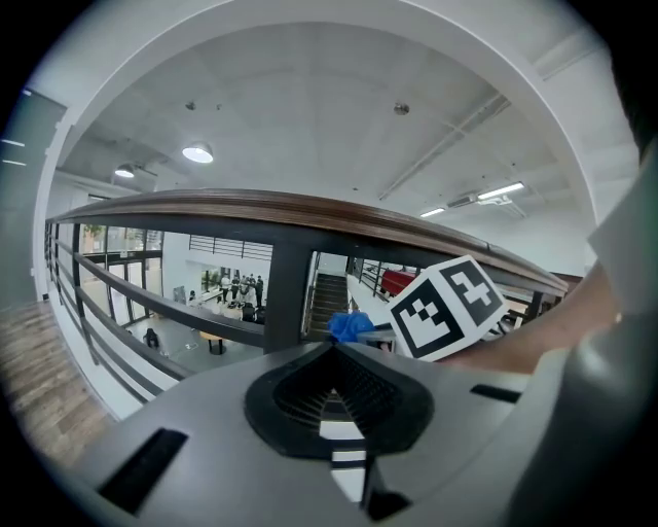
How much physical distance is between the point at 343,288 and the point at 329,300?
29.52 inches

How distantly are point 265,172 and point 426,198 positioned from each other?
5.569 m

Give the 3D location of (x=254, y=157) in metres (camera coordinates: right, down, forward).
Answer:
(-2.239, -3.175, 3.793)

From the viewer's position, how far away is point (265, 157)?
3.859m

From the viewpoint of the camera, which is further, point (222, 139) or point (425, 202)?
point (425, 202)

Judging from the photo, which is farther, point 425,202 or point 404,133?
point 425,202

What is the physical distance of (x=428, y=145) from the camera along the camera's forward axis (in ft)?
7.953

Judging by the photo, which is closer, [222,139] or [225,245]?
[222,139]

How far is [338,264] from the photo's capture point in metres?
7.575

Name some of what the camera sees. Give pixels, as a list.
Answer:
- cloth (352, 325)
- handrail (307, 209)

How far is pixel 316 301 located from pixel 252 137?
5.035 meters

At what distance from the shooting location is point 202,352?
3.525 metres

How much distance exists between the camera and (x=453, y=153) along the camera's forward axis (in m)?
2.220

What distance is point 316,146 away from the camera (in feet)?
10.993

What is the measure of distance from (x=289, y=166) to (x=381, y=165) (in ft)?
9.309

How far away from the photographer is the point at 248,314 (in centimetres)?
531.5

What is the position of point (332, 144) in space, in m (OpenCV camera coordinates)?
(0.075, -2.916, 3.196)

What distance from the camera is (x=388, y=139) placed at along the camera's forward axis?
8.696ft
